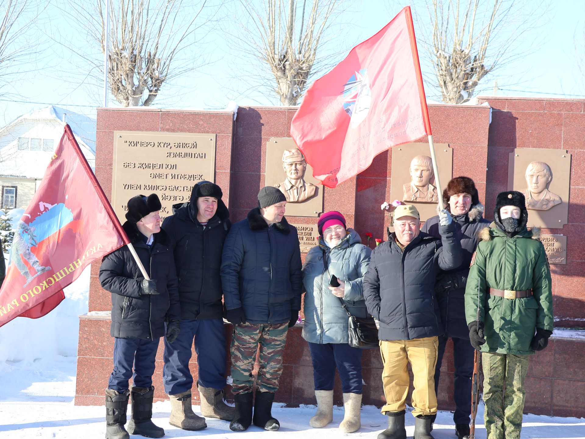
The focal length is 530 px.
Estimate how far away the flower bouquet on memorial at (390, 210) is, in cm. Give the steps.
Edge pixels: (404, 202), (389, 225)
Physical size ≈ 27.6 cm
Size in the image = √((404 - 389)² + (225 - 202)²) = 27 px
Depth = focal length × physical size / size in the image = 530 × 27.6 / 27 = 541.8 cm
